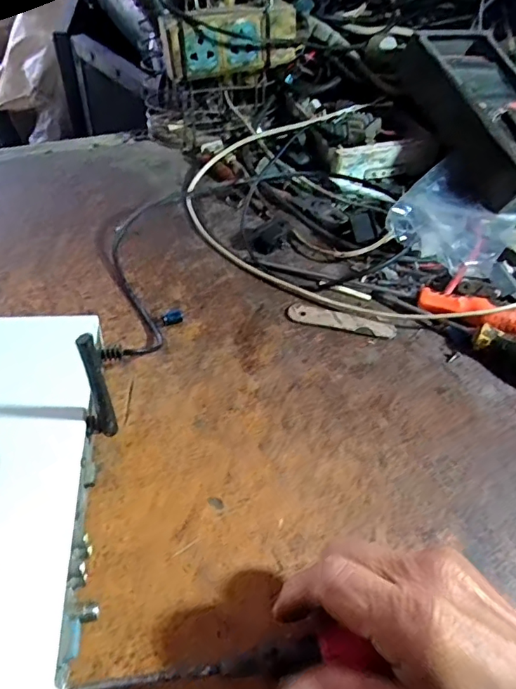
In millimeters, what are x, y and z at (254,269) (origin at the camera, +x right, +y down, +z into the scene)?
(-3, -66, 459)

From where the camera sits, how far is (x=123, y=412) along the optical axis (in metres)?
0.35

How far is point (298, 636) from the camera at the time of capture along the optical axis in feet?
0.80

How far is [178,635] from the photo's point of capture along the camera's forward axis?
265 mm

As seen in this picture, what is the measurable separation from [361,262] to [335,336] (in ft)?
0.33

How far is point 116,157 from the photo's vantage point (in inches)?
23.48

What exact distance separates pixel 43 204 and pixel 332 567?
451 mm

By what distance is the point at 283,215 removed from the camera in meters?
0.53

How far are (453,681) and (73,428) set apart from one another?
0.22 m

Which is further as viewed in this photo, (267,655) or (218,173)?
(218,173)

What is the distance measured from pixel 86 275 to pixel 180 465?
20.2 centimetres

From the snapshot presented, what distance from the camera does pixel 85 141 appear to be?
63.3cm

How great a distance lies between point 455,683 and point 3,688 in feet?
0.59

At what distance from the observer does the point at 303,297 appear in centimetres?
44.5

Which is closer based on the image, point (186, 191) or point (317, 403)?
point (317, 403)

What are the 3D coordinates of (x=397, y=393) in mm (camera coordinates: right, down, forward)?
(105, 36, 385)

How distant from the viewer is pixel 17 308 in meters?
0.41

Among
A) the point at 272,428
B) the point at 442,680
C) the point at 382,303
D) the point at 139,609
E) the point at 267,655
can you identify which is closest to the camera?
the point at 442,680

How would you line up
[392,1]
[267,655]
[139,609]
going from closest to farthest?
[267,655] < [139,609] < [392,1]

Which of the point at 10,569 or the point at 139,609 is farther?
the point at 139,609

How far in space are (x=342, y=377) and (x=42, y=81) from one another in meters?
1.58

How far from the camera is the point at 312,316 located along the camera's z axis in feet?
1.42

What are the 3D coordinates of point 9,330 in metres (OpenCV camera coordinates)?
(-0.163, -0.009, 0.342)
